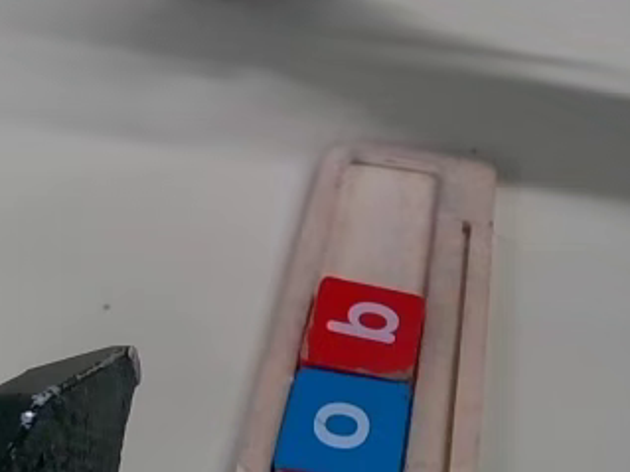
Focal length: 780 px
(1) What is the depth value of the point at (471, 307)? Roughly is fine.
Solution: Roughly 22 cm
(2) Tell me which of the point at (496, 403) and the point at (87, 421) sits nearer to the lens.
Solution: The point at (87, 421)
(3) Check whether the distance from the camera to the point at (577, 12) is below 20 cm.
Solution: No
